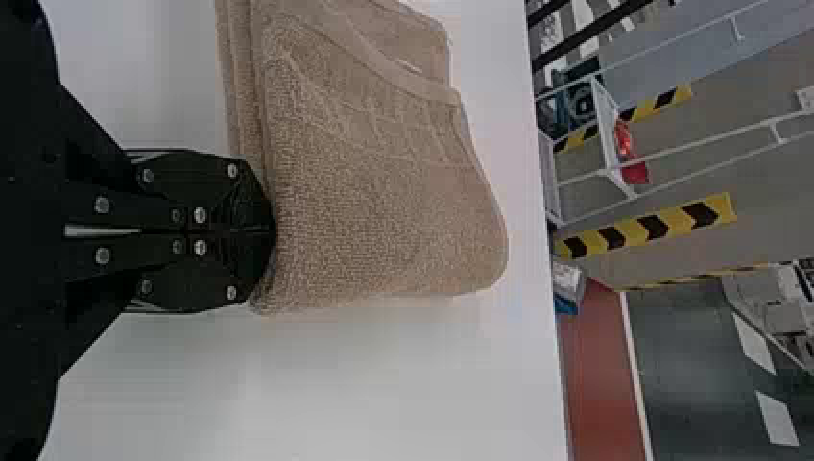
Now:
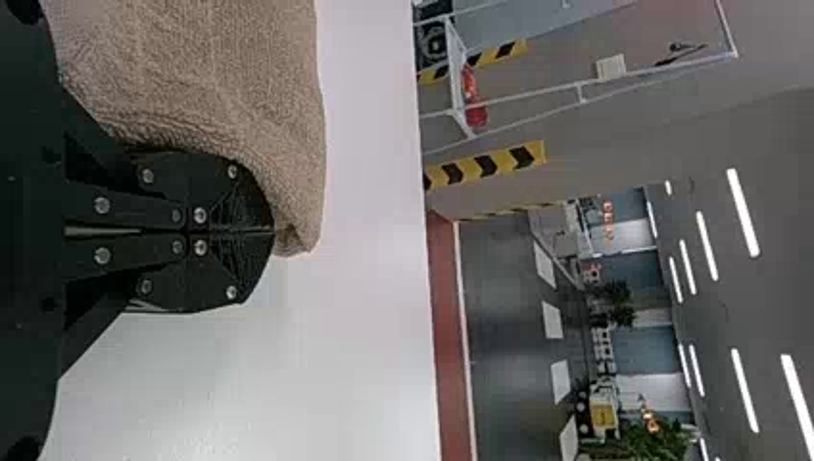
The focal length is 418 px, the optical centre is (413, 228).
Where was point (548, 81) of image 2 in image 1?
[726, 124]
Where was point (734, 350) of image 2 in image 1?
out of view
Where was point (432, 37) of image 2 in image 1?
[580, 98]
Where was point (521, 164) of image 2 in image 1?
[701, 222]
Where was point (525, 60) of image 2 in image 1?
[692, 105]
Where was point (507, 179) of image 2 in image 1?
[686, 240]
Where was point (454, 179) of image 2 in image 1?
[614, 244]
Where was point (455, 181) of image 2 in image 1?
[616, 246]
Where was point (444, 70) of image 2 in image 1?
[593, 129]
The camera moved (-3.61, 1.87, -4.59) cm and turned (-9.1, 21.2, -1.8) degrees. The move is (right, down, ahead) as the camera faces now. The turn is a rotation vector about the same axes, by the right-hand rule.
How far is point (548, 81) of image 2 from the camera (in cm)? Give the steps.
In image 1: (726, 124)
Lens distortion: small
Without the rotation = (726, 124) rotated by (9.1, -21.2, 1.8) degrees = (542, 81)
Parallax in x = 542 − 548 = -6 px, too small to triangulate
Estimated depth ≈ 215.2 cm
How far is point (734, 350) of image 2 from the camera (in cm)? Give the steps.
In image 1: out of view, so can't triangulate
Estimated depth ≈ 683.3 cm
